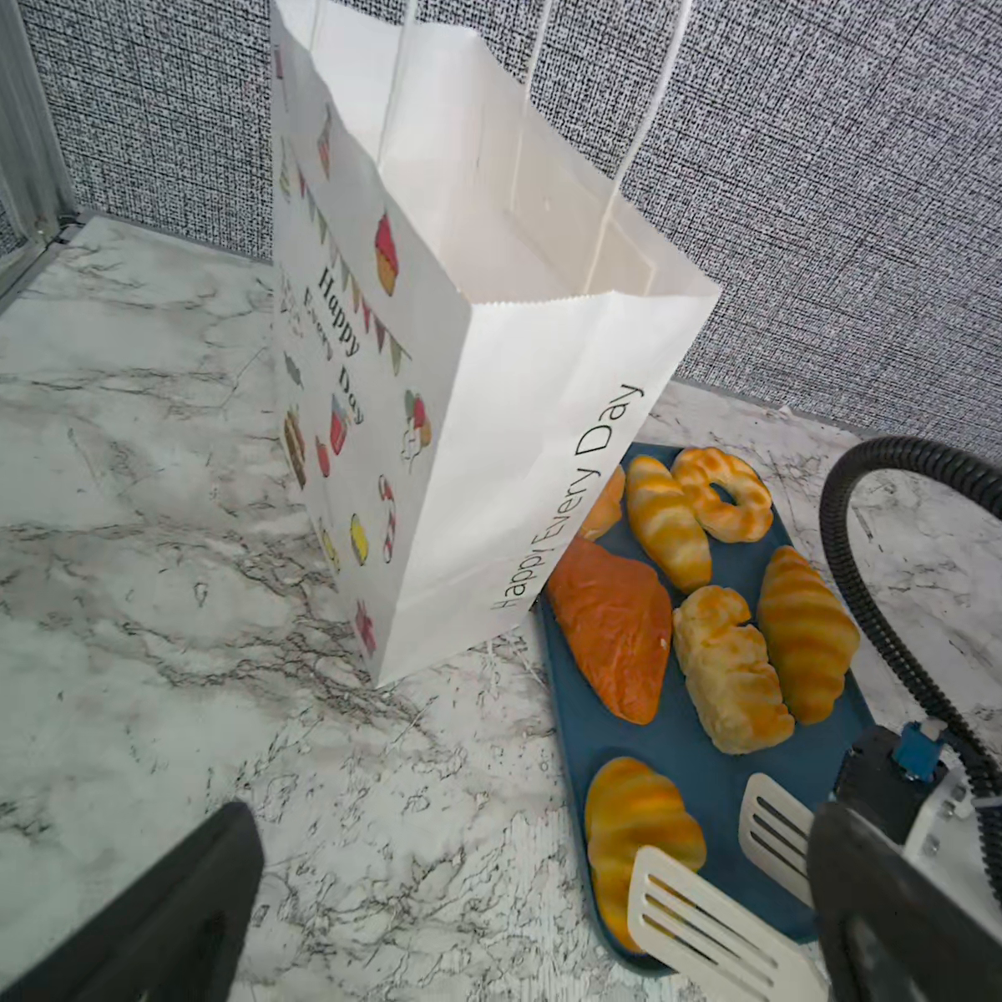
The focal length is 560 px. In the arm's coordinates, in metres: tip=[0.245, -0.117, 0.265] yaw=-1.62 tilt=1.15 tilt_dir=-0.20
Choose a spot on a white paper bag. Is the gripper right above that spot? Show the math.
White paper bag: pixel (468, 384)
Going straight down, the gripper lands at: (368, 936)
Error right in the image ≈ -0.012 m (measured parallel to the ground, though from here the point appears right of the landing spot)
Error up in the image ≈ 0.126 m
Image right, in the arm's axes = (cos(yaw), sin(yaw)) = (cos(-1.62), sin(-1.62)) = (-0.049, -0.999)
Image up, in the arm's axes = (-sin(yaw), cos(yaw)) = (0.999, -0.049)
Move = error right × image right + error up × image up = -0.012 × (-0.049, -0.999) + 0.126 × (0.999, -0.049) = (0.126, 0.006) m
Goal = tip + move = (0.245, -0.117) + (0.126, 0.006) = (0.371, -0.111) m
Distance to move = √(0.126² + 0.006²) = 0.126 m
Lined up (within 0.02 m)? 0.126 ≥ 0.02, so no
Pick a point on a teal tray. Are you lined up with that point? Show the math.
Teal tray: pixel (674, 746)
Going straight down, the gripper lands at: (368, 936)
Error right in the image ≈ 0.194 m
Error up in the image ≈ 0.103 m
Image right, in the arm's axes = (cos(yaw), sin(yaw)) = (cos(-1.62), sin(-1.62)) = (-0.049, -0.999)
Image up, in the arm's axes = (-sin(yaw), cos(yaw)) = (0.999, -0.049)
Move = error right × image right + error up × image up = 0.194 × (-0.049, -0.999) + 0.103 × (0.999, -0.049) = (0.093, -0.199) m
Goal = tip + move = (0.245, -0.117) + (0.093, -0.199) = (0.338, -0.316) m
Distance to move = √(0.093² + (-0.199)²) = 0.220 m
Lined up (within 0.02 m)? 0.220 ≥ 0.02, so no
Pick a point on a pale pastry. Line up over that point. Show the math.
Pale pastry: pixel (735, 690)
Going straight down, the gripper lands at: (368, 936)
Error right in the image ≈ 0.222 m
Error up in the image ≈ 0.128 m
Image right, in the arm's axes = (cos(yaw), sin(yaw)) = (cos(-1.62), sin(-1.62)) = (-0.049, -0.999)
Image up, in the arm's axes = (-sin(yaw), cos(yaw)) = (0.999, -0.049)
Move = error right × image right + error up × image up = 0.222 × (-0.049, -0.999) + 0.128 × (0.999, -0.049) = (0.117, -0.228) m
Goal = tip + move = (0.245, -0.117) + (0.117, -0.228) = (0.362, -0.345) m
Distance to move = √(0.117² + (-0.228)²) = 0.256 m
Lined up before moving (within 0.02 m)? 0.256 ≥ 0.02, so no
